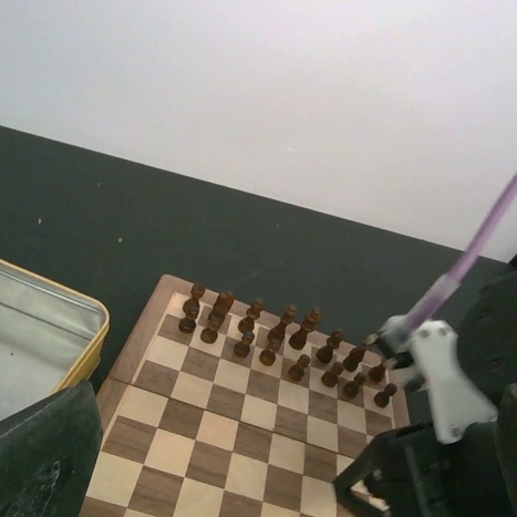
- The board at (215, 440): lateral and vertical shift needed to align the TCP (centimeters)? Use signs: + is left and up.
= [6.8, -20.2]
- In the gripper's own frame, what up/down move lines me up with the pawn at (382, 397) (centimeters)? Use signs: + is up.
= -24.3
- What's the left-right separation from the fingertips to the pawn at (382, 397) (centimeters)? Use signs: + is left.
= -8.3
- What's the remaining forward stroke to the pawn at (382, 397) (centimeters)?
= 26.9
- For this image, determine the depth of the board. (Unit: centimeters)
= 34.2
